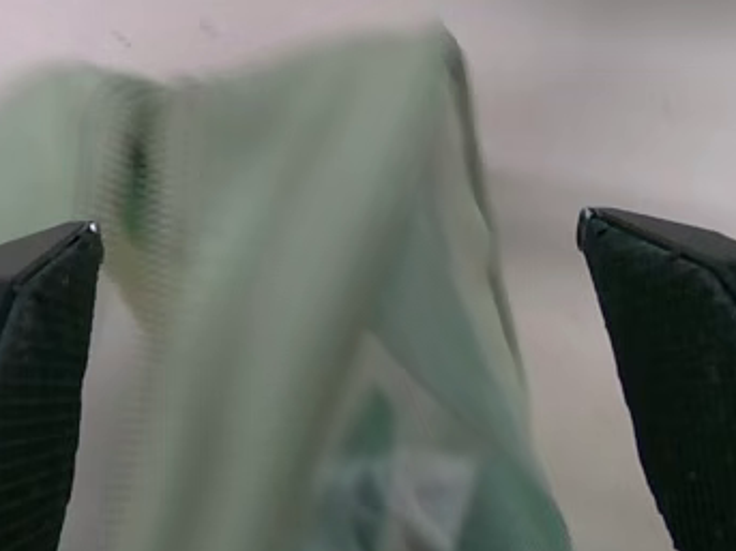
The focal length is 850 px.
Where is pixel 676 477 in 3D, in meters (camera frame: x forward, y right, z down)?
(0.086, 0.029, 0.019)

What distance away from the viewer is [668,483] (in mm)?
87

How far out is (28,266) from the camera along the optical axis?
0.079m

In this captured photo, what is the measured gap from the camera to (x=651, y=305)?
92 mm

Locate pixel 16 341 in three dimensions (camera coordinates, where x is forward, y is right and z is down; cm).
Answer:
(6.9, -3.0, 0.6)

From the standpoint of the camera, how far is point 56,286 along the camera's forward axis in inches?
3.23

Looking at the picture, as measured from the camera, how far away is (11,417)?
0.224 feet

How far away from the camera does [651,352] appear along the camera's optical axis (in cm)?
9.1

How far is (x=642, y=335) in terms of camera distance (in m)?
0.093

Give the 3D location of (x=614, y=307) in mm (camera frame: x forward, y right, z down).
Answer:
(101, 28, 3)

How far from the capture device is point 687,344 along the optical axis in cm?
8.3

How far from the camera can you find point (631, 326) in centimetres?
9.7
